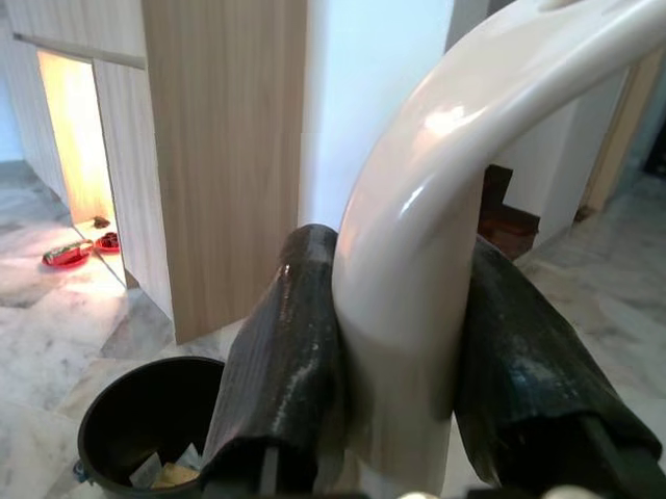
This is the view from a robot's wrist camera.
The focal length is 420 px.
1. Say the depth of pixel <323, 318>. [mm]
62 millimeters.
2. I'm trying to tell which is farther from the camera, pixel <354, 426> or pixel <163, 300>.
Pixel <163, 300>.
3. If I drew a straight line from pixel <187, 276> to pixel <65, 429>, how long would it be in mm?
463 millimeters.
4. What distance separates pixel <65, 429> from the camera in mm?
986 millimeters.
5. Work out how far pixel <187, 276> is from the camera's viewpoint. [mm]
1195 millimeters.
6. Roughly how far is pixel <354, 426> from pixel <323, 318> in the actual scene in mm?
23 millimeters.
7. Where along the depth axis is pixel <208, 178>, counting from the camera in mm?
1132 millimeters.
